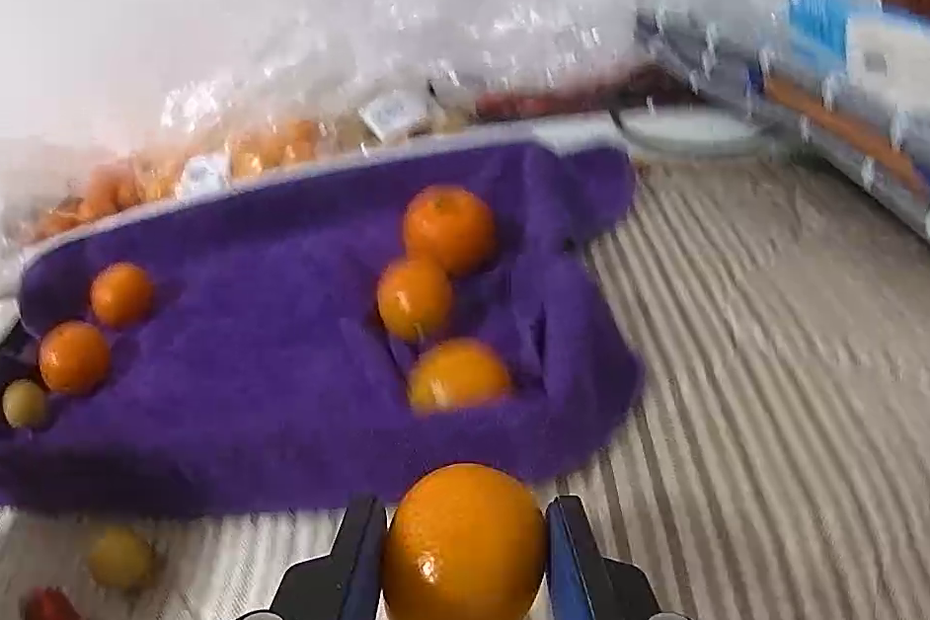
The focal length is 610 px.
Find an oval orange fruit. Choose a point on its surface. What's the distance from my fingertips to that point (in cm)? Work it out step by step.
Where the fingertips would meet: at (468, 525), depth: about 12.9 cm
Oval orange fruit: at (464, 568), depth: about 10.1 cm
Forward = object depth - fingertip depth = 10.1 - 12.9 = -2.8 cm
Right of the fingertips: about -0.1 cm
Down from the fingertips: about 0.0 cm
Straight-line distance = sqrt(forward^2 + right^2 + down^2) = sqrt((-2.8)^2 + (-0.1)^2 + 0.0^2) = 2.8 cm
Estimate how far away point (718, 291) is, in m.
0.255
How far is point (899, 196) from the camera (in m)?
0.234
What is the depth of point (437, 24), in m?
0.407
